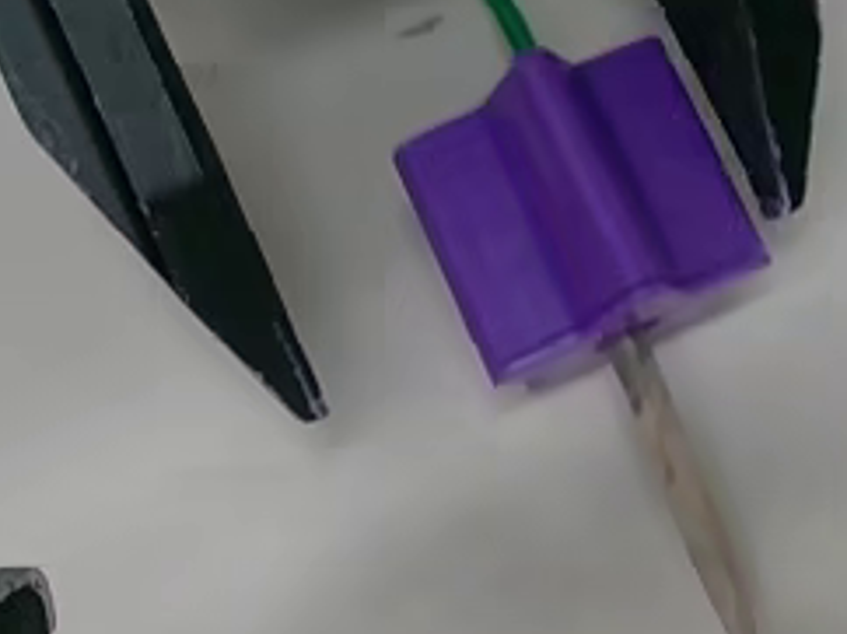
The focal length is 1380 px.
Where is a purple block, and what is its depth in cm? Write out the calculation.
Position in the image: (582, 215)
Endpoints: (443, 264), (706, 133)
Apparent span = √((706 − 443)² + (264 − 133)²) = 294 px
Physical span ≈ 3.3 cm
Depth = focal length × physical span / apparent span = 1380 × 3.3 / 294 = 15.5 cm
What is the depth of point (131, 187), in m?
0.140
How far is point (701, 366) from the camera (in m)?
0.163
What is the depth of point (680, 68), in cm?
16.5
